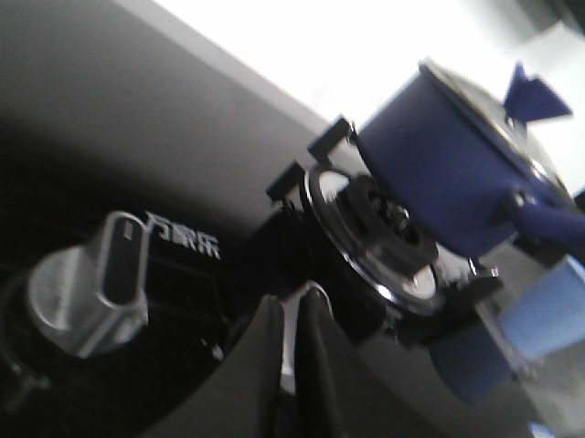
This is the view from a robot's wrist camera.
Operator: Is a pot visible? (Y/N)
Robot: Y
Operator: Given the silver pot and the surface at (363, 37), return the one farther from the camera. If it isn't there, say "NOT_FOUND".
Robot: NOT_FOUND
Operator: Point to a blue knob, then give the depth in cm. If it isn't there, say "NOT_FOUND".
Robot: (533, 92), 33.7cm
